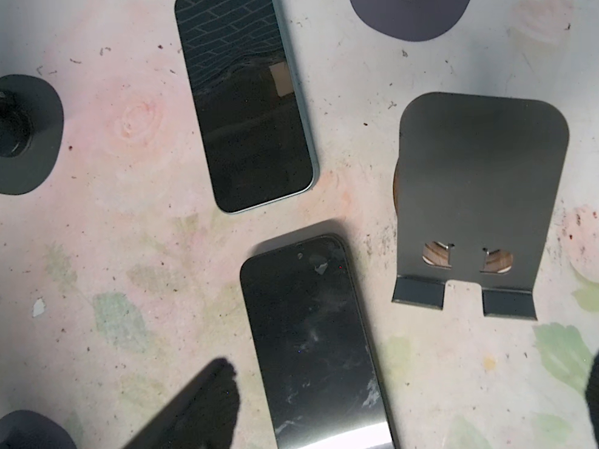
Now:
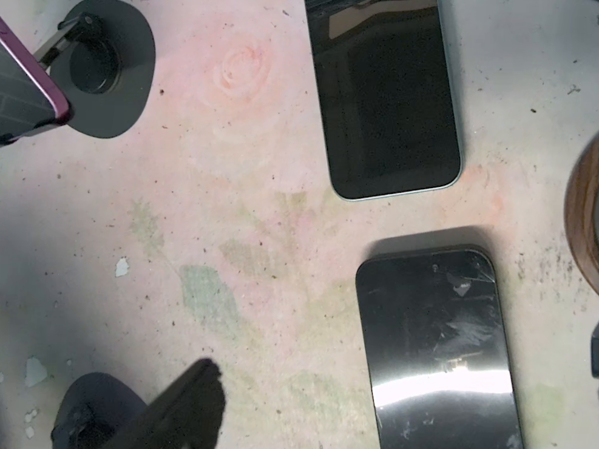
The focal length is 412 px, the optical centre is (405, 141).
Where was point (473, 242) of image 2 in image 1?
[330, 231]
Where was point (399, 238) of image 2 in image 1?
[274, 239]
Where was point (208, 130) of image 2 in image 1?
[112, 174]
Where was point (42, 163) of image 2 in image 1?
out of view
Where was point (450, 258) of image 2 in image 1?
[310, 245]
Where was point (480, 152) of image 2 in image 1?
[330, 161]
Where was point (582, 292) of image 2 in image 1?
hidden
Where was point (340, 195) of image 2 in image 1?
[224, 210]
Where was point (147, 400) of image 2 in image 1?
[67, 426]
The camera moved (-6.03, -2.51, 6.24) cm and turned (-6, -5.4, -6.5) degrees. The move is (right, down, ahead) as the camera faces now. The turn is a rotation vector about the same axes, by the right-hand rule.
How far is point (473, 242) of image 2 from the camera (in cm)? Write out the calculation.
In image 1: (330, 231)
Lens distortion: small, but non-square pixels can throw off triangulation
Estimated depth: about 20.7 cm
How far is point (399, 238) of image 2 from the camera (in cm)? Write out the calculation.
In image 1: (274, 239)
Lens distortion: small, but non-square pixels can throw off triangulation
Estimated depth: about 21.5 cm
